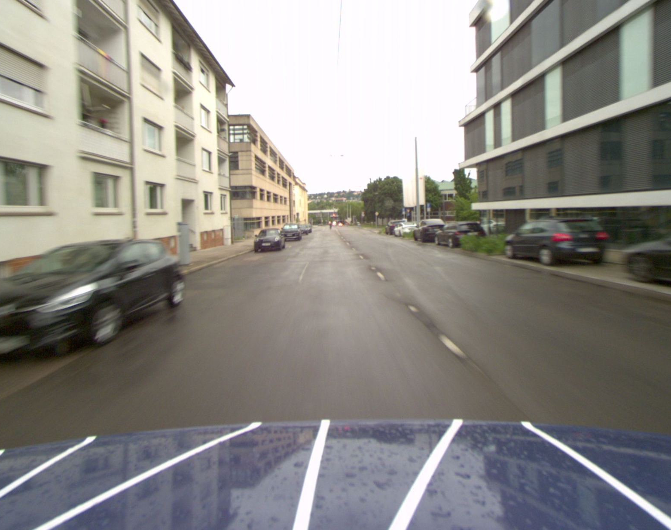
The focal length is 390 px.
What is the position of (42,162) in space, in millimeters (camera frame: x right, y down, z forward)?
(-8070, -2819, 10294)

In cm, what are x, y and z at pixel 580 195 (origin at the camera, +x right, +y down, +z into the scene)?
(1151, -336, 1853)

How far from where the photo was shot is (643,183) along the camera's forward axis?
48.1ft

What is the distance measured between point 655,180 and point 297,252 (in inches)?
642

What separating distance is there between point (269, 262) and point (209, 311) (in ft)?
30.8

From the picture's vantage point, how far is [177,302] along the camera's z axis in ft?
26.3

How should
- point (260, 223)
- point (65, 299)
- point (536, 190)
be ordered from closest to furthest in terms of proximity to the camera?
1. point (65, 299)
2. point (536, 190)
3. point (260, 223)

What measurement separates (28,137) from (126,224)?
17.2 ft

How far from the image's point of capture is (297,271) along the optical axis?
1384cm

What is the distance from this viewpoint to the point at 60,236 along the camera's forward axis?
36.6 feet

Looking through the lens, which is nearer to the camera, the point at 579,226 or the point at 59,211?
the point at 59,211

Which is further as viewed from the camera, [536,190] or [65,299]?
[536,190]

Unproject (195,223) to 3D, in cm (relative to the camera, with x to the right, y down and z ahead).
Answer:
(-826, -249, 2254)

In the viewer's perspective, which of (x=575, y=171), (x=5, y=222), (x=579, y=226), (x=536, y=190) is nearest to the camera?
(x=5, y=222)

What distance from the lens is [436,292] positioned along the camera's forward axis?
9.06m

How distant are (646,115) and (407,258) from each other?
33.6 feet

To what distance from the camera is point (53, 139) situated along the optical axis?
1065cm

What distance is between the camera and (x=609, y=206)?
16.1 metres

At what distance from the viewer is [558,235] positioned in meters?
12.0

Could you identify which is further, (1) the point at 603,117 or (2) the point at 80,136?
(1) the point at 603,117

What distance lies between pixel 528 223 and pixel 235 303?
68.6ft

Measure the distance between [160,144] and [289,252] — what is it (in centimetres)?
899

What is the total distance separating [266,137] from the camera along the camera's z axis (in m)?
60.7
